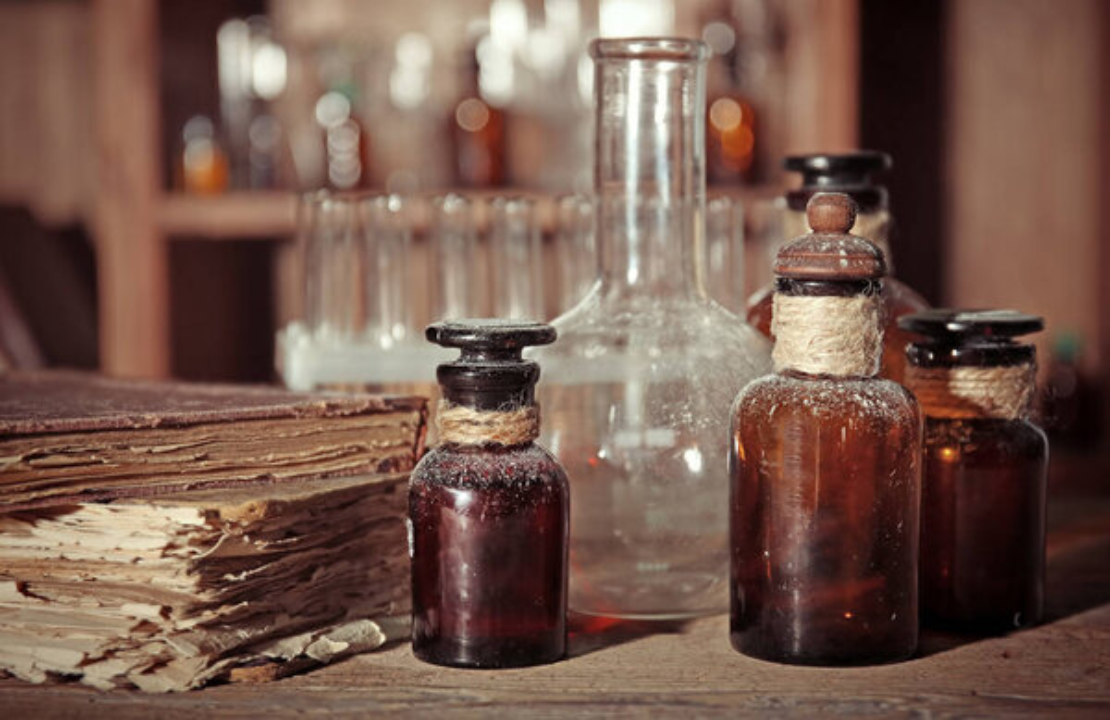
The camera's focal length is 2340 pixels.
Measured along its longest side, the small brown bottle seen at (826,467) is about 13.2 centimeters.
Measured along its longest side, the black bottle cap seen at (970,337) is about 4.3 centimeters.
Measured along its longest side, the glass flask seen at (648,356) is about 18.1 centimeters.
The breadth of the dark bottle cork seen at (489,361) is about 3.3 centimeters.
